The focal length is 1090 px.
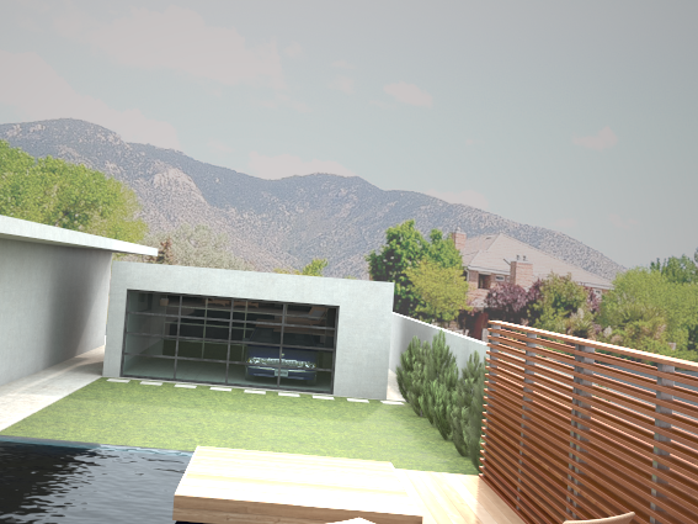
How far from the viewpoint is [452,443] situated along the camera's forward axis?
19.7m

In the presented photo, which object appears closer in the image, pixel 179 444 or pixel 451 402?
pixel 179 444

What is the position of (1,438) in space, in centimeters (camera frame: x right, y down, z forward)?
(-391, 199, 1210)

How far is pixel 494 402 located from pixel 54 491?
4.84 meters

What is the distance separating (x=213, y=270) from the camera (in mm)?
26062

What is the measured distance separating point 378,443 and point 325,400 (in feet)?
21.0

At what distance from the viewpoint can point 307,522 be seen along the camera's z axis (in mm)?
8879

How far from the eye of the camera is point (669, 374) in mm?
6905

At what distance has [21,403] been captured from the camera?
1951 cm

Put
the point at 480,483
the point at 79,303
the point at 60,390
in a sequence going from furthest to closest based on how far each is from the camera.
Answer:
the point at 79,303 > the point at 60,390 > the point at 480,483

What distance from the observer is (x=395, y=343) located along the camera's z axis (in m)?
34.4

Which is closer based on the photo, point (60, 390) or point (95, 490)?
point (95, 490)

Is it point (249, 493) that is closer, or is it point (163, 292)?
point (249, 493)

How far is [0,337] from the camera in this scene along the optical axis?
21.7 m

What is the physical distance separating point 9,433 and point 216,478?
25.1ft

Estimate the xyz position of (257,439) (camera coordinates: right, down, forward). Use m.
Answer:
(-1.50, 2.89, 17.93)

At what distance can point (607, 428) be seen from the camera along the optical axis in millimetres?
8274

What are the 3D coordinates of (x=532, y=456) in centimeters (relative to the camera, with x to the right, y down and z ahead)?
(164, 175, 1015)

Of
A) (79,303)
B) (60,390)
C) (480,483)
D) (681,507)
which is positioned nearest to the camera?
(681,507)

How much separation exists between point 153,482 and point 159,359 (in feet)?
52.0

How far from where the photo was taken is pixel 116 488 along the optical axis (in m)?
10.0

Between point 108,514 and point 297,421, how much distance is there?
1193cm

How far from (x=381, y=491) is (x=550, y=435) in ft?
5.08
